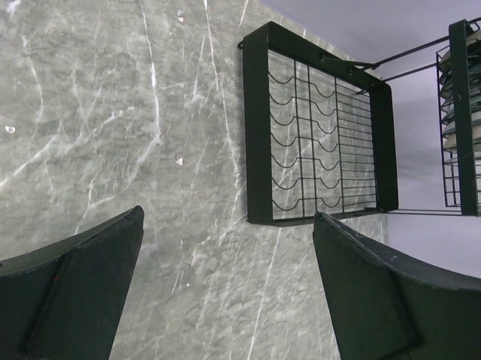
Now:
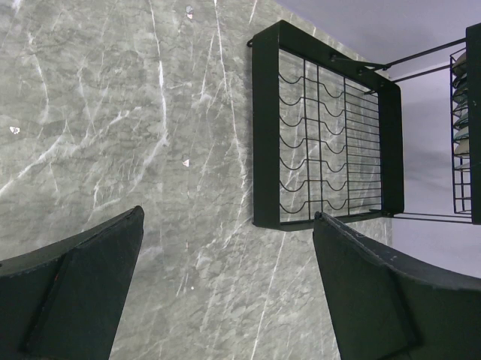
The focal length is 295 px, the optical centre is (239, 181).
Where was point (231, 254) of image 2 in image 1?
[226, 251]
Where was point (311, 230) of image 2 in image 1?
[307, 228]
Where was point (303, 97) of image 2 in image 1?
[294, 97]
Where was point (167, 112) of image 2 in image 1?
[159, 111]
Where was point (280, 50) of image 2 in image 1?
[270, 51]
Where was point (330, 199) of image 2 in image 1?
[324, 197]
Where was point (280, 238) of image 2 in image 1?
[275, 236]
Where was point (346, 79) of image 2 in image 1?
[337, 80]
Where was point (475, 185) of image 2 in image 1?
[463, 177]
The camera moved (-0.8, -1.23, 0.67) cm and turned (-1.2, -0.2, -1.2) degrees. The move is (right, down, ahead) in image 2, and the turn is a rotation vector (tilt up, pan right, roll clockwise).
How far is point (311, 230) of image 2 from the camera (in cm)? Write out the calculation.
In image 1: (307, 228)
Lens distortion: small
Corrected for the turn = (307, 228) rotated by (1.2, 0.2, 1.2) degrees = (307, 223)
Shift in y = 223 − 230 = -7 px, too small to triangulate
Depth by eye ≈ 53.2 cm
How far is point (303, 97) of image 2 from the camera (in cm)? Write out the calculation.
In image 1: (294, 97)
Lens distortion: small
Corrected for the turn = (294, 97) rotated by (1.2, 0.2, 1.2) degrees = (297, 91)
Shift in x = 297 − 303 = -6 px, too small to triangulate
Depth by eye ≈ 50.1 cm
